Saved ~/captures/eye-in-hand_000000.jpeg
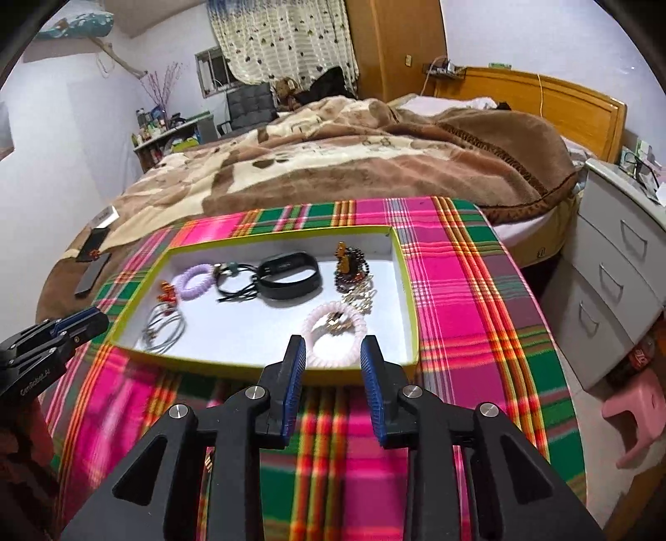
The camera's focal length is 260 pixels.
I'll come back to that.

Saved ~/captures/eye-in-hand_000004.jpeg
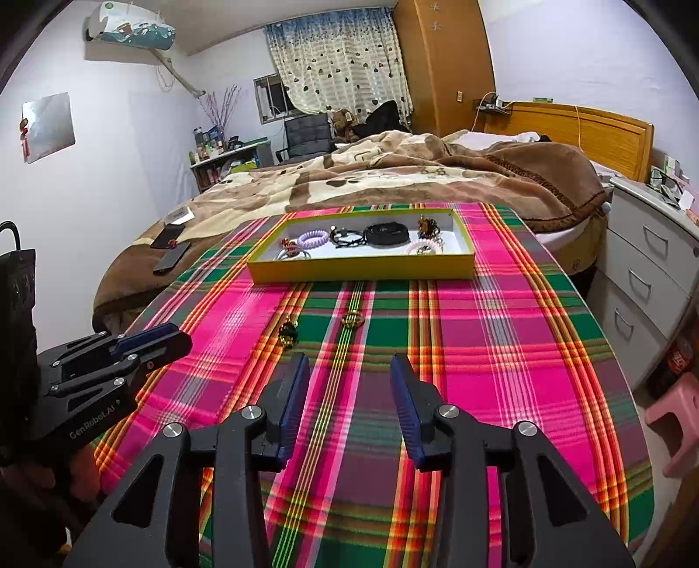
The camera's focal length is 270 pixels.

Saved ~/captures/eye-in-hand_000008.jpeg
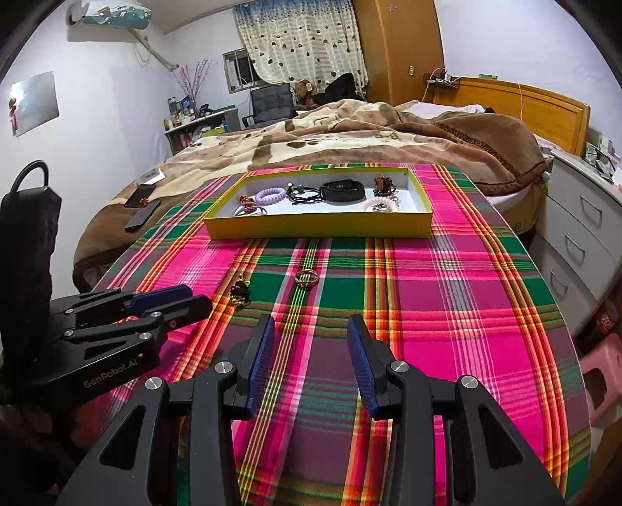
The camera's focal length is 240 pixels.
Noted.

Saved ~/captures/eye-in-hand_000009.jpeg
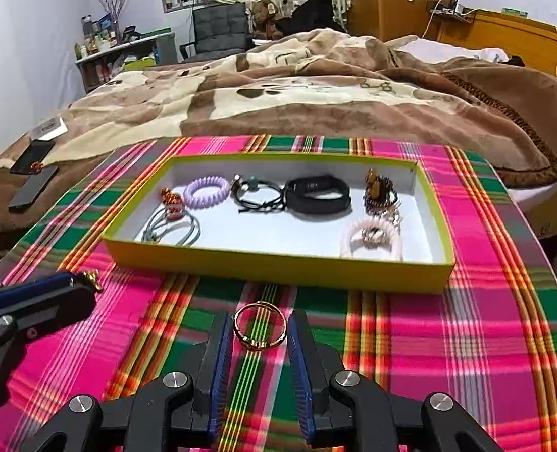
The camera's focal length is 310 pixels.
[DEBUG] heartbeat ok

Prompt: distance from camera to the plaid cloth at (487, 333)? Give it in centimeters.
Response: Approx. 17.6 cm

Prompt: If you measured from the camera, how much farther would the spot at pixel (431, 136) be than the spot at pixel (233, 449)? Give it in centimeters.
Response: Approx. 41.0 cm

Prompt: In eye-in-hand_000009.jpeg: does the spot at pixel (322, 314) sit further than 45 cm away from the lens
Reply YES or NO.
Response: NO

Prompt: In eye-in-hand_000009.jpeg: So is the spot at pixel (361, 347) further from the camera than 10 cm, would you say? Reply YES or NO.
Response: YES

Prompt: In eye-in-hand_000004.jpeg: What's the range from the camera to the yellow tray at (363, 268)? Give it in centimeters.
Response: Approx. 30.3 cm

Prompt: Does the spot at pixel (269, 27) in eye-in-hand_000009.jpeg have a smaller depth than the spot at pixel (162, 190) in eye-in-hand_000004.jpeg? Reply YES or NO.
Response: NO

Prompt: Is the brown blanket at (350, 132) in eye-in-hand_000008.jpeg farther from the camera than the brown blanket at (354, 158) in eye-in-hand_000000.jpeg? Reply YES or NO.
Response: YES

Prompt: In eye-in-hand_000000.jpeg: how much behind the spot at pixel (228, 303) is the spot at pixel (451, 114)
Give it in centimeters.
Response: Approx. 52.1 cm

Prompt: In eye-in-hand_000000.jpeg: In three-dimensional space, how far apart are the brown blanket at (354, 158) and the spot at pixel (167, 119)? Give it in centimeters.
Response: Approx. 238.7 cm

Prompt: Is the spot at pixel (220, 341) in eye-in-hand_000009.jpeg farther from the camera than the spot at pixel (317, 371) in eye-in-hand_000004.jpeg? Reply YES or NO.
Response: NO

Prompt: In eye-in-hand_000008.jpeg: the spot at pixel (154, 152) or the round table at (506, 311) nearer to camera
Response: The round table at (506, 311)

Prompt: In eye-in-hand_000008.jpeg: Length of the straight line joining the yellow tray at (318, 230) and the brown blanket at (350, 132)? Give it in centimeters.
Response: Approx. 92.1 cm

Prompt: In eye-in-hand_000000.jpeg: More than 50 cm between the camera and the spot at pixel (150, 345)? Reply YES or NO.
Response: NO

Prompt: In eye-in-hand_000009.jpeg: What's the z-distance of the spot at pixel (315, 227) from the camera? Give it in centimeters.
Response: Approx. 27.5 cm

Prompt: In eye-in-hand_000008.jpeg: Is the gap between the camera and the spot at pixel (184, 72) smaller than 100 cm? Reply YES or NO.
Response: NO

